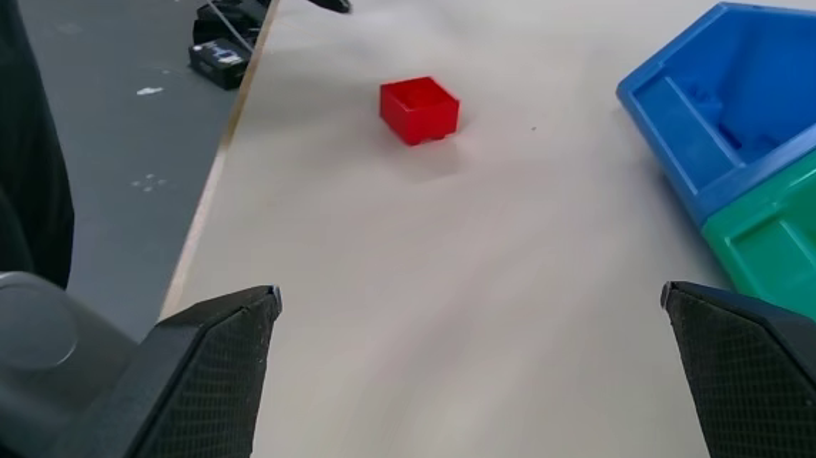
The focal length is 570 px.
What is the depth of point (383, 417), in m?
0.182
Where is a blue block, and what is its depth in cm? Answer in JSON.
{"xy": [759, 84], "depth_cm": 30.0}
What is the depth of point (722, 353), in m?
0.082
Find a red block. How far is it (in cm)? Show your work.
Pixel: (420, 110)
Edges: (382, 117), (458, 104)
Apparent span = √((458 - 382)² + (117 - 104)²) = 77 px
Actual span ≈ 4.2 cm
Distance = focal length · actual span / apparent span = 570 · 4.2 / 77 = 31.1 cm
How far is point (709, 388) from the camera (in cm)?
8.6
